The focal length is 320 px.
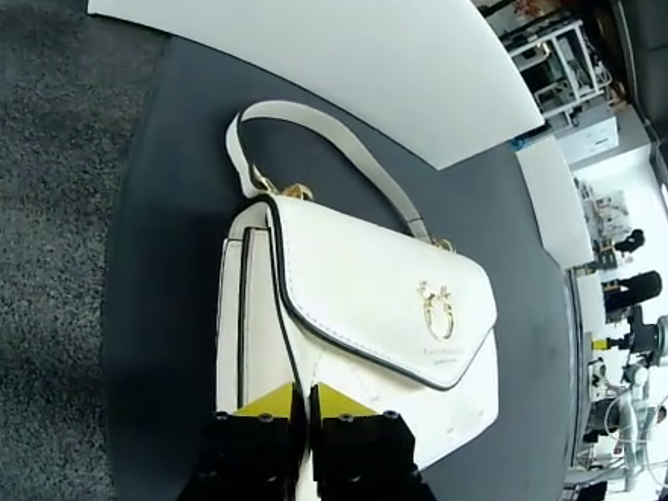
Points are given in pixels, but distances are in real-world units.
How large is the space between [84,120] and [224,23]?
106 mm

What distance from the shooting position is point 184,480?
4.47 inches

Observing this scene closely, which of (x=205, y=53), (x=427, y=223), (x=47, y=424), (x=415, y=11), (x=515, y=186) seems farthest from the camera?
(x=515, y=186)

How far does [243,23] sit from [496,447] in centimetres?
51.4

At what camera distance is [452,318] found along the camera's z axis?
170 mm

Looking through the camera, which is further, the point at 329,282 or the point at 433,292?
the point at 433,292

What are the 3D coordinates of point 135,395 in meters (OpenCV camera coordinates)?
(-0.089, 0.065, 0.114)

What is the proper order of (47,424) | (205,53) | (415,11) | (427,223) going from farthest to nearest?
(427,223), (205,53), (415,11), (47,424)

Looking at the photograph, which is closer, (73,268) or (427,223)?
(73,268)

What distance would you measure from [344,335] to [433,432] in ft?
0.345

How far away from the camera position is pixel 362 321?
0.425ft

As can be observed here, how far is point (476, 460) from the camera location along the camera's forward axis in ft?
0.940

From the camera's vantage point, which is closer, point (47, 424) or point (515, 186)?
point (47, 424)

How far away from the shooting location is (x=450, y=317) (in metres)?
0.169

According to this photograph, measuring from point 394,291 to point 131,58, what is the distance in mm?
217

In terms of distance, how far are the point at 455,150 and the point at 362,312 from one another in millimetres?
256

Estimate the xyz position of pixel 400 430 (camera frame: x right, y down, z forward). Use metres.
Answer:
(0.020, 0.051, 0.080)

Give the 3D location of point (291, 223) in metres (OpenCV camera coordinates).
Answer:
(-0.017, -0.011, 0.127)

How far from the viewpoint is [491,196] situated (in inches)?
20.17

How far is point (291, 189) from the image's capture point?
0.197 metres

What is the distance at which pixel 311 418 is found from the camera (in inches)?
3.86

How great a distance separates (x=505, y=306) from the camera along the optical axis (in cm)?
42.6

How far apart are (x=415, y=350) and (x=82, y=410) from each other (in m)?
0.160
